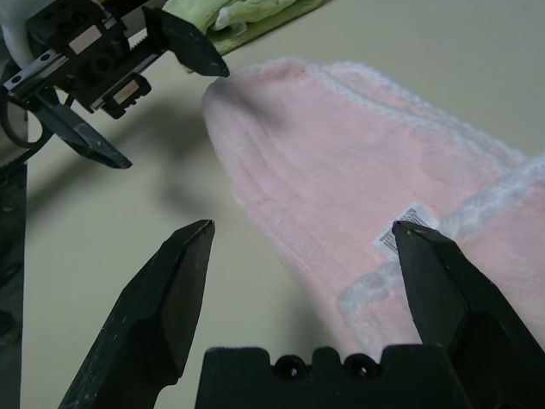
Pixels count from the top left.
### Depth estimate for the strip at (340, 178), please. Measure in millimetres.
191 millimetres

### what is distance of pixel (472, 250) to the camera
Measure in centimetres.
14.6 centimetres

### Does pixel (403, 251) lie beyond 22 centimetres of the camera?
no

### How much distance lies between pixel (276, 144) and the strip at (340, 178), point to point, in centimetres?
6.1 centimetres

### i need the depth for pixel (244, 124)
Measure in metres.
0.258 metres

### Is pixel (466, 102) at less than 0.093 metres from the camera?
no

